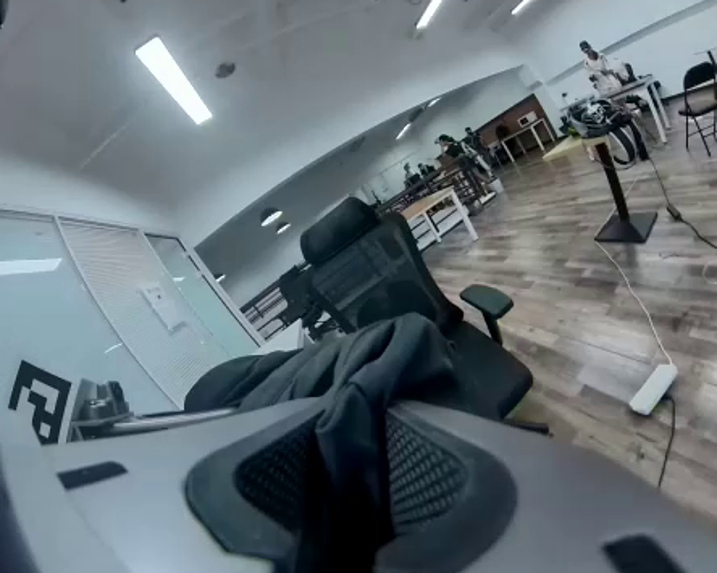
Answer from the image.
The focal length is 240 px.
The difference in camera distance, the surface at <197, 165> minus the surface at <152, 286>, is 0.96 m.
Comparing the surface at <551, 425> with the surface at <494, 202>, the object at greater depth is the surface at <494, 202>.
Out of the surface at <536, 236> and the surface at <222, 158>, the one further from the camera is the surface at <222, 158>.
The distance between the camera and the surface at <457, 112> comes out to 4.66 m.
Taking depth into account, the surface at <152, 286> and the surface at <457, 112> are 6.46 m apart.
